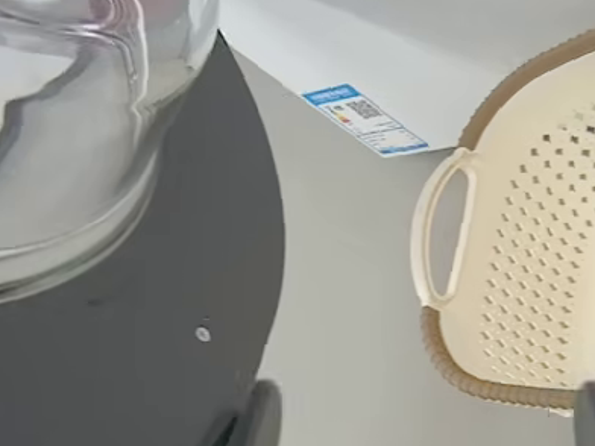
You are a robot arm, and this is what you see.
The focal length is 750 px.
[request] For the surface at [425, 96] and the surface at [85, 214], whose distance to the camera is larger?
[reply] the surface at [425, 96]
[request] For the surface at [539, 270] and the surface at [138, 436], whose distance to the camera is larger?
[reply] the surface at [539, 270]
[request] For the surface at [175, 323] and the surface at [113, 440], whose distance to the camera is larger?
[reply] the surface at [175, 323]
